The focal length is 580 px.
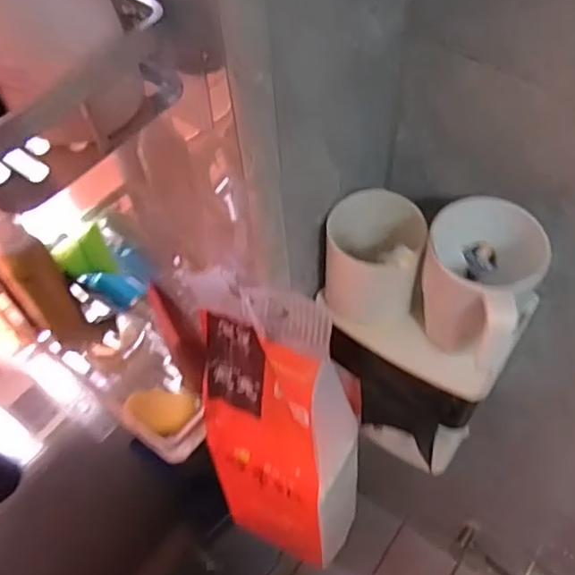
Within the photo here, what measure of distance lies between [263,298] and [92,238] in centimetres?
24.5

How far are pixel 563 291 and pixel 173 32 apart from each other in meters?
0.390

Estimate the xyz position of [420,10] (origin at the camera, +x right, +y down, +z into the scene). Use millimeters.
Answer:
(97, -195, 426)

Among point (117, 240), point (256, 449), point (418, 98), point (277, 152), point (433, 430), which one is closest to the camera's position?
point (277, 152)

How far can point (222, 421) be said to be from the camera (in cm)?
61.6

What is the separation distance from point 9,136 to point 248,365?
1.014ft

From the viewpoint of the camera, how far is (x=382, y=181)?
1.831 feet

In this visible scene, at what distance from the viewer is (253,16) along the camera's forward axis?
1.025 ft

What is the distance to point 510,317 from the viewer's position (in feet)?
1.320

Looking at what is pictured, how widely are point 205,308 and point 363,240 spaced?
15.8cm

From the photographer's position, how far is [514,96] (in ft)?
1.395

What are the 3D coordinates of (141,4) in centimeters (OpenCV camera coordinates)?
(-7.3, -14.4, 32.4)

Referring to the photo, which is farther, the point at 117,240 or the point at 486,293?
the point at 117,240

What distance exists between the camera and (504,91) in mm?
428

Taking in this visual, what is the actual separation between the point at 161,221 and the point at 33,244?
0.205 meters

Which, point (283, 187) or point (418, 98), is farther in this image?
point (418, 98)

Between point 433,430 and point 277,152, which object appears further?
point 433,430

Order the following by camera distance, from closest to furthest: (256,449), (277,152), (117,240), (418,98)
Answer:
(277,152)
(418,98)
(256,449)
(117,240)

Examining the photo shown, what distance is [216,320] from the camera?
1.786 feet

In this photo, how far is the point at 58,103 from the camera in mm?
316

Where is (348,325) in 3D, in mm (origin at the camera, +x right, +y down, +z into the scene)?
(58, 37, 525)

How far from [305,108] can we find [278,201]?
2.57 inches

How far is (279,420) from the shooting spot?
22.49 inches
